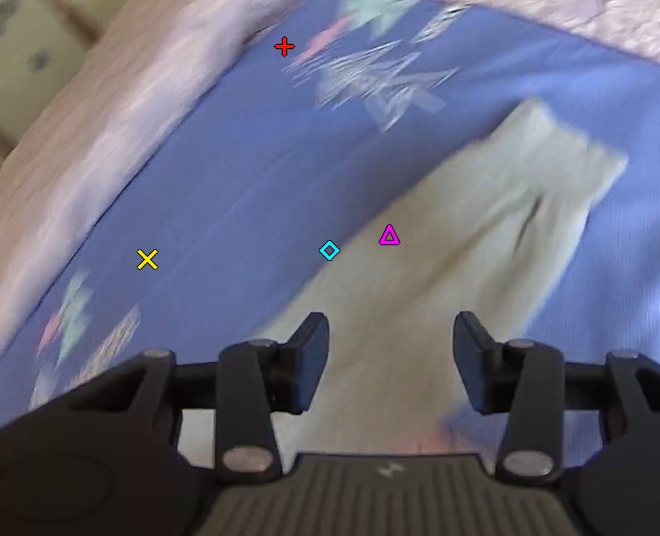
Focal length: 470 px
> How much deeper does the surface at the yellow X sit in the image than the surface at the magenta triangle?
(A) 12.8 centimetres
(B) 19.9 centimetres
B
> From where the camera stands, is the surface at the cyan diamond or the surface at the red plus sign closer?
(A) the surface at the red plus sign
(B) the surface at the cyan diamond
B
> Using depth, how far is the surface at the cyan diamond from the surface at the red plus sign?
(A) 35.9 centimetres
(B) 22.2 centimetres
A
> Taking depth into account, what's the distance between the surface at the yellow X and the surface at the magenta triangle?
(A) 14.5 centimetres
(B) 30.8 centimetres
B
